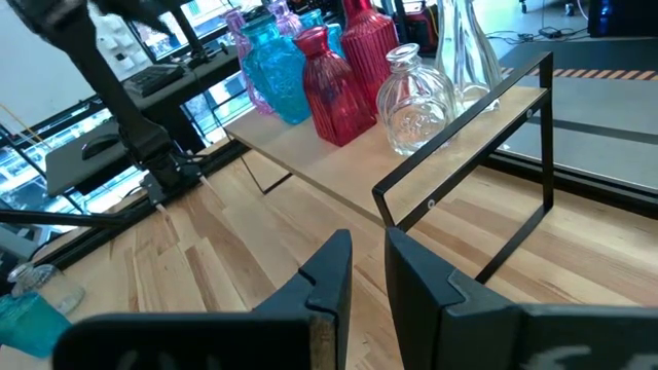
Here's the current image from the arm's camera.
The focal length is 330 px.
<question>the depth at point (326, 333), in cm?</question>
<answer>4.7 cm</answer>
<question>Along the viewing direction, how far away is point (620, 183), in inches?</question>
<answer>13.7 in</answer>
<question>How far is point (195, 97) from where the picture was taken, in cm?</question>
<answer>110.9 cm</answer>
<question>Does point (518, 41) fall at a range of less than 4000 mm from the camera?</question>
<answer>yep</answer>
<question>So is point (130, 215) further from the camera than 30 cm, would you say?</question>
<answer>yep</answer>
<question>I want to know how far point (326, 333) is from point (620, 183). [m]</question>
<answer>0.429 m</answer>
